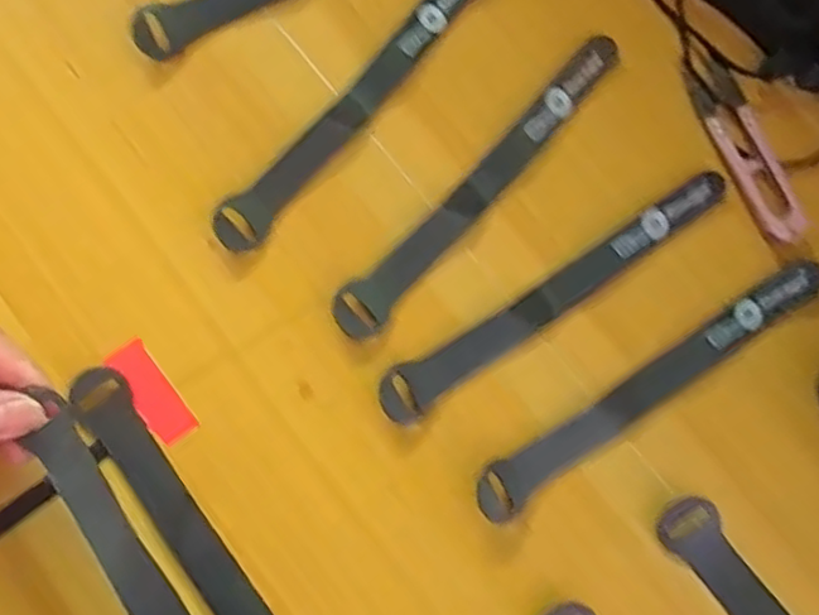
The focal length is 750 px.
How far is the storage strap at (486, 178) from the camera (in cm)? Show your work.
Endpoints: (617, 51), (340, 330)
True span ≈ 18.7 cm
Span in pixels = √((617 - 340)² + (330 - 51)²) = 393 px
Depth = focal length · true span / span in pixels = 750 · 18.7 / 393 = 35.7 cm
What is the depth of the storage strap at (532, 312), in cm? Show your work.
Endpoints: (383, 411), (717, 173)
True span ≈ 19.1 cm
Span in pixels = √((717 - 383)² + (411 - 173)²) = 410 px
Depth = focal length · true span / span in pixels = 750 · 19.1 / 410 = 34.9 cm
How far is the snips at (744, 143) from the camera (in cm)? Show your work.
Endpoints: (697, 64), (794, 243)
True span ≈ 9.8 cm
Span in pixels = √((794 - 697)² + (243 - 64)²) = 204 px
Depth = focal length · true span / span in pixels = 750 · 9.8 / 204 = 36.0 cm
